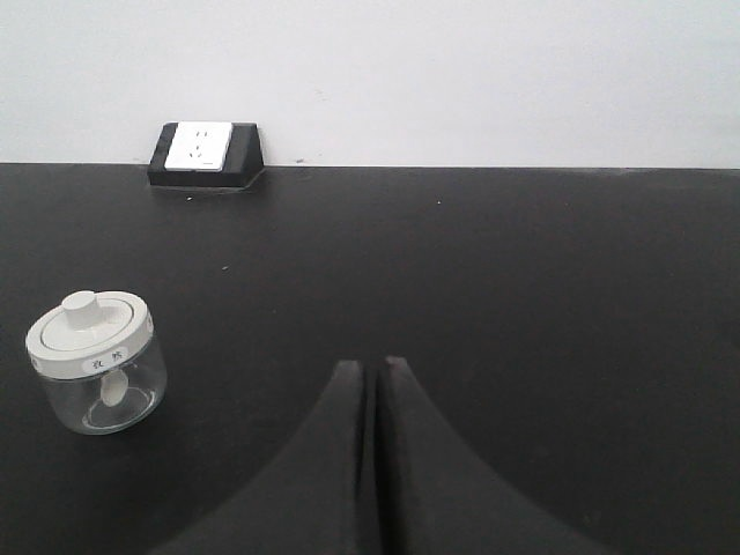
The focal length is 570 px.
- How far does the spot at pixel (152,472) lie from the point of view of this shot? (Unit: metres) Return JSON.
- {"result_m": 0.39}
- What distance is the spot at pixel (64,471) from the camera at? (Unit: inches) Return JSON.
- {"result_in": 16}
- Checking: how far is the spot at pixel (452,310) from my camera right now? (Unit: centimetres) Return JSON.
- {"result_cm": 53}
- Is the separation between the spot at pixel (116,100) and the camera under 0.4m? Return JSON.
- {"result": false}
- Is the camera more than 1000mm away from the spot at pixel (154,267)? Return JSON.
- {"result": false}
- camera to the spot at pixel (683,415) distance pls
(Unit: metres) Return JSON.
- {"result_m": 0.41}
